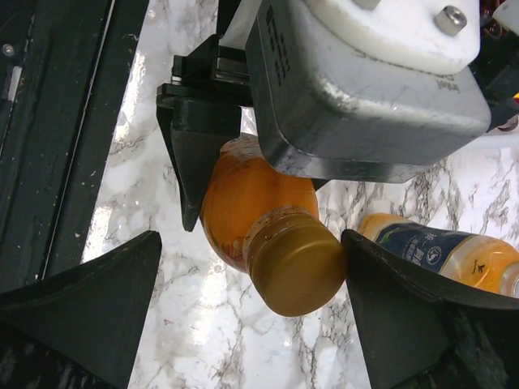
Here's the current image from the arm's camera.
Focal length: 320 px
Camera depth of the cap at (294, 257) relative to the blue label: closer.
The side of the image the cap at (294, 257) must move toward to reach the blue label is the right.
